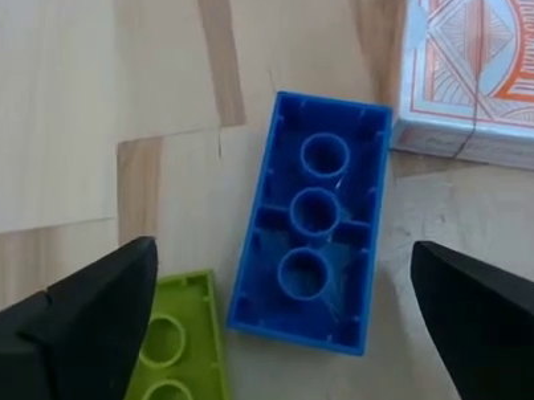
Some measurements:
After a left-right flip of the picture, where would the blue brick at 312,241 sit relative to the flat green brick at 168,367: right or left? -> left
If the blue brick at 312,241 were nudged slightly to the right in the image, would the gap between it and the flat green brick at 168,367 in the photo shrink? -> no
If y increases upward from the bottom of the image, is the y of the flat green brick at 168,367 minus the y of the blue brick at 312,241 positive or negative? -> negative
